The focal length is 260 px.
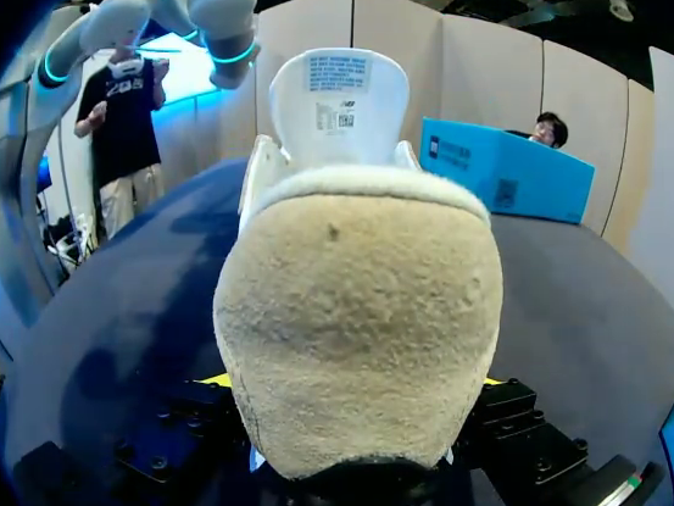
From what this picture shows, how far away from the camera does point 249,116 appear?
1694 millimetres

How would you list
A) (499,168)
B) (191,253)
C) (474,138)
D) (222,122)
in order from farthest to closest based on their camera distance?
1. (222,122)
2. (474,138)
3. (499,168)
4. (191,253)

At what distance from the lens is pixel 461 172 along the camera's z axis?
1.448ft

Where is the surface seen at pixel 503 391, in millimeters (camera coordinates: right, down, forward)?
(55, 45, 62)

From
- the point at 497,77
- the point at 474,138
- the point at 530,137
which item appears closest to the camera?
the point at 474,138

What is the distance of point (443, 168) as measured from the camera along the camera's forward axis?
0.523 metres

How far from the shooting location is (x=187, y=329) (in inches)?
6.40

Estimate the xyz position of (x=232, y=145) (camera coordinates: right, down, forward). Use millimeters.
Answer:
(-835, -862, 1799)

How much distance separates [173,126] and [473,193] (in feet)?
7.231

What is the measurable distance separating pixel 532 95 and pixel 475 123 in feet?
1.839

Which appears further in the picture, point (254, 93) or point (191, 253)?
point (254, 93)

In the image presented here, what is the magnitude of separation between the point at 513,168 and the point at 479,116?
1625mm

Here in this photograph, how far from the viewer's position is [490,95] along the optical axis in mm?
1369

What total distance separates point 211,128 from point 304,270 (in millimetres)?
2179

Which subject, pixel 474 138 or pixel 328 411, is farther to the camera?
pixel 474 138

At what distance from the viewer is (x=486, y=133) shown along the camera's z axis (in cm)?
33.8

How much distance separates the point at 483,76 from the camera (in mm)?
1316

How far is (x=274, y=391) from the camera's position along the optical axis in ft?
0.164

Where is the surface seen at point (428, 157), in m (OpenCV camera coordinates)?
(0.229, -0.248, 0.598)

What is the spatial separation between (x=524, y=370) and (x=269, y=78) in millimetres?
2034

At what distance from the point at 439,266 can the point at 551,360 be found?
0.173m

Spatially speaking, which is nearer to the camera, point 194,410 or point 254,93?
point 194,410

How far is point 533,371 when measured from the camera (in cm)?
12.2
